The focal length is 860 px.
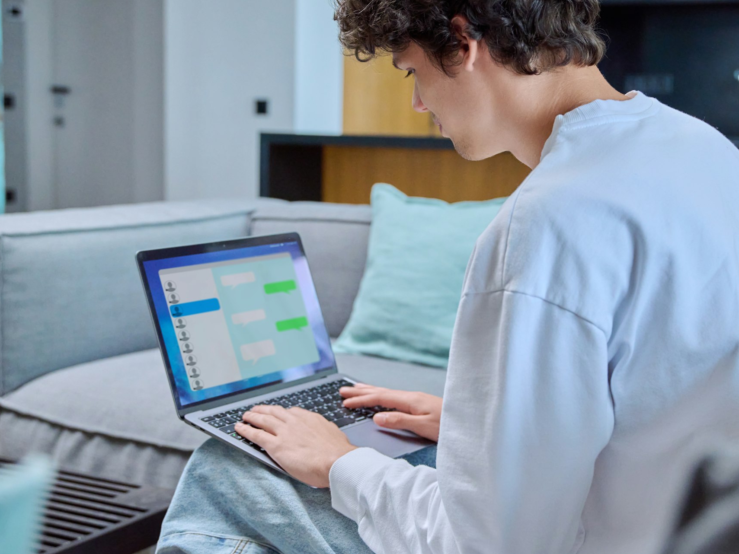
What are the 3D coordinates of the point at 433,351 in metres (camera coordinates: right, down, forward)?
(0.13, 0.16, 1.82)

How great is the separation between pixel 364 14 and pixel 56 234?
1.14 m

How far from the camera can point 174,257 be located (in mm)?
1216

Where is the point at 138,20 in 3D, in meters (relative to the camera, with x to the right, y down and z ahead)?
(-1.50, -1.67, 5.55)

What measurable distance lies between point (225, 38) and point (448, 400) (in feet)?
14.6

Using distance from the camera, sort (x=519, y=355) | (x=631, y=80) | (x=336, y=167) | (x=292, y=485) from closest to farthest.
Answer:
(x=519, y=355)
(x=292, y=485)
(x=336, y=167)
(x=631, y=80)

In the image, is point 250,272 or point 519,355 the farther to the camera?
point 250,272

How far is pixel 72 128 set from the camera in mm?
6013

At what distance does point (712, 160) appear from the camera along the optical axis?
749 mm

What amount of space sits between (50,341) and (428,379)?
783 mm

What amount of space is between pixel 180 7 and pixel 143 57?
750 mm

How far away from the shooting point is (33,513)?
0.28 metres

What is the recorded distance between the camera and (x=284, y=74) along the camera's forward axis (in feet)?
15.4

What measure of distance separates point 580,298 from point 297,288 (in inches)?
29.8

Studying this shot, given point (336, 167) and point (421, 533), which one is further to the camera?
point (336, 167)

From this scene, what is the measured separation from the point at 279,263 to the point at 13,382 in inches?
28.9

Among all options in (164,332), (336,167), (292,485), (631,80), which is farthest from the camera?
(631,80)

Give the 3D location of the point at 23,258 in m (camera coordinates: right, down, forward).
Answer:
(-0.69, -0.04, 1.70)

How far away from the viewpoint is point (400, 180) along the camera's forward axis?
2915 mm

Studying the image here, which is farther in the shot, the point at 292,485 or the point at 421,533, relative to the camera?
the point at 292,485

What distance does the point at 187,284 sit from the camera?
121cm

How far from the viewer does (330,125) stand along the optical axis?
4997 millimetres

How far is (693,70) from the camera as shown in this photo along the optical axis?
4.58 metres
